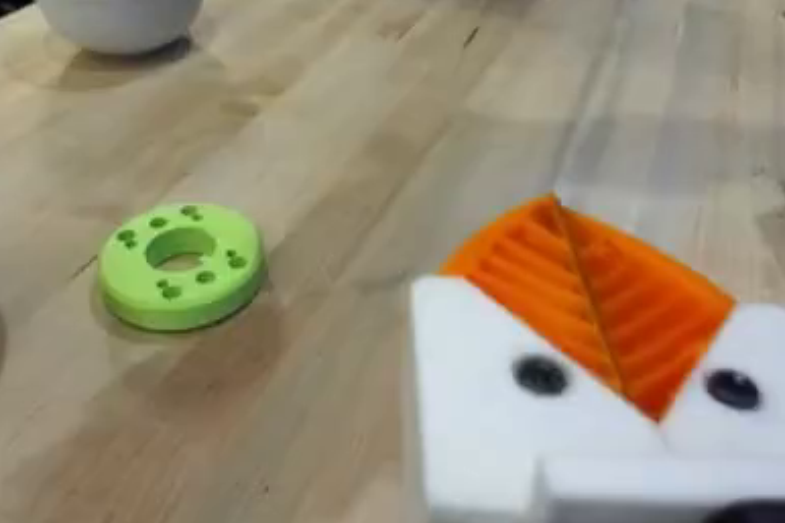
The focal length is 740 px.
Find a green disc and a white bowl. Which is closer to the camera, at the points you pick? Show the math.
Green disc: pixel (182, 263), depth ≈ 42.1 cm
White bowl: pixel (131, 21), depth ≈ 59.1 cm
Comparison: 42.1 < 59.1
Closer to the camera: green disc
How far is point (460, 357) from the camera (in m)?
0.117
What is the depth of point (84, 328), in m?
0.385
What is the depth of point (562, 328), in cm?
13.4
